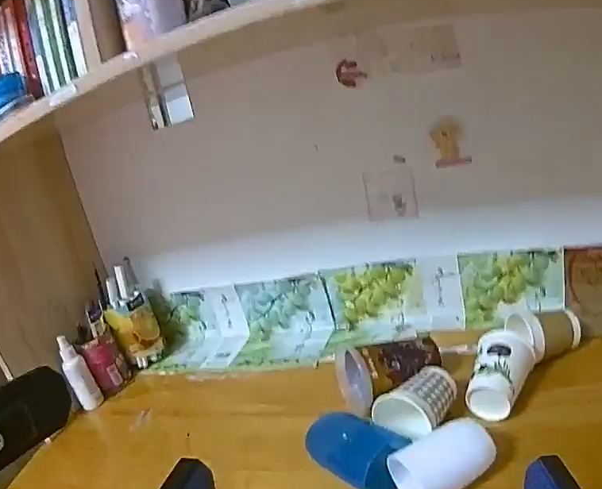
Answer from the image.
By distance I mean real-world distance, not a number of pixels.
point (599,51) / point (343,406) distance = 57 cm
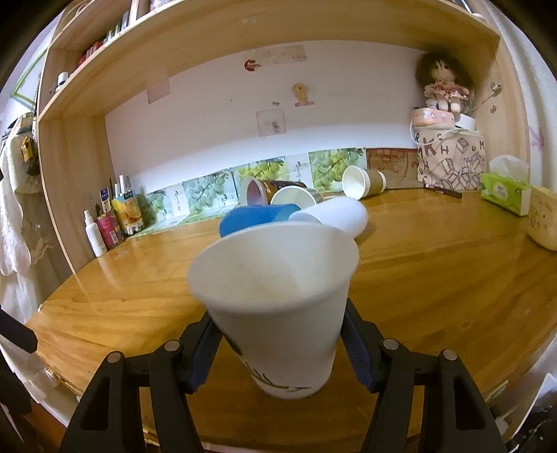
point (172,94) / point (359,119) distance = 53 cm
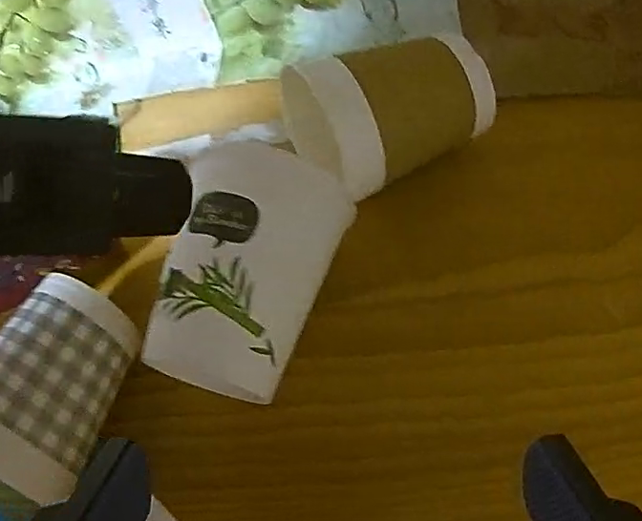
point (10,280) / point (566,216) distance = 25 cm
